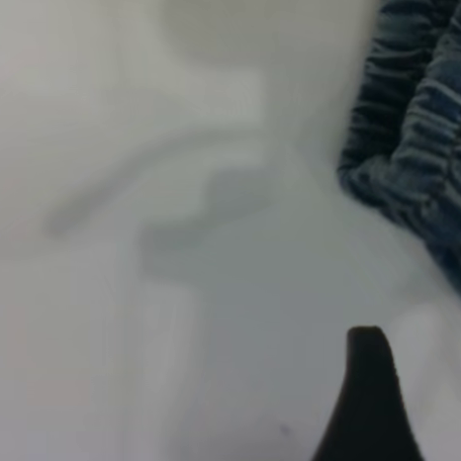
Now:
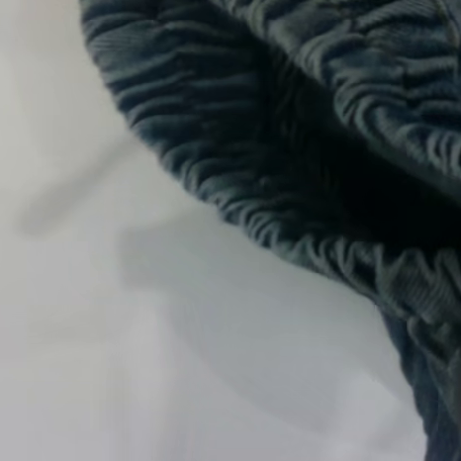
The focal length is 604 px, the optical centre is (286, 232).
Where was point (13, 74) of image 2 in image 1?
out of view
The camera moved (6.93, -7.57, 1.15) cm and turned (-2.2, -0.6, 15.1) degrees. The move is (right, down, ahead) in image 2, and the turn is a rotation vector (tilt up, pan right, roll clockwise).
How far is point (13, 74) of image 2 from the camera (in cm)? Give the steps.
Match in image 1: out of view, so can't triangulate
Depth ≈ 27.2 cm
